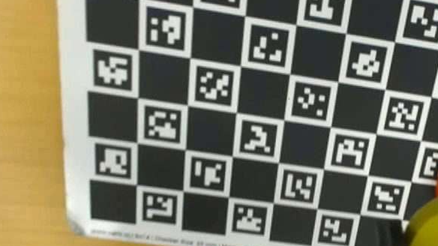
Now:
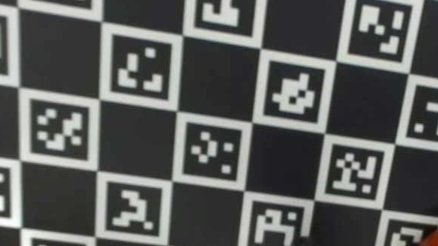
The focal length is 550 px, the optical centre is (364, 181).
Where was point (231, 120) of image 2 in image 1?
[324, 80]
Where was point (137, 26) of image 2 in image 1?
[267, 19]
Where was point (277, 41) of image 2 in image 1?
[356, 29]
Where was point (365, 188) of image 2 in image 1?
[410, 126]
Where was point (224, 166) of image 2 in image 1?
[318, 111]
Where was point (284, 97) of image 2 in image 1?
[360, 65]
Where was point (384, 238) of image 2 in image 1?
[421, 160]
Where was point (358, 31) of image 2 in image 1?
[410, 22]
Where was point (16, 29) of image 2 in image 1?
[191, 21]
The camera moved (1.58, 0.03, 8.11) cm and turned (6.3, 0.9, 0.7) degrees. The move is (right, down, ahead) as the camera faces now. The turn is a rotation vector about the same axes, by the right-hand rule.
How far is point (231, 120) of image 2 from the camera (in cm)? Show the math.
Same point in image 1: (324, 80)
Lens distortion: small
Corrected for the turn = (324, 80) rotated by (-6.3, -0.9, -0.7) degrees = (315, 142)
Shift in x = 315 - 231 = 84 px
Pixels from centre = 315 - 364 = -49 px
Depth = (focal length × move right - pixels from centre × move ahead) / shift = (550 × 1.58 - (-49) × 8.11) / 84 = (869 - (-397.39)) / 84 = 1266.39 / 84 = 15.1 cm
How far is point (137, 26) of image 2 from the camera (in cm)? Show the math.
Same point in image 1: (267, 19)
Lens distortion: small
Corrected for the turn = (267, 19) rotated by (-6.3, -0.9, -0.7) degrees = (259, 84)
Shift in x = 259 - 137 = 122 px
Pixels from centre = 259 - 364 = -105 px
Depth = (focal length × move right - pixels from centre × move ahead) / shift = (550 × 1.58 - (-105) × 8.11) / 122 = (869 - (-851.55)) / 122 = 1720.55 / 122 = 14.1 cm
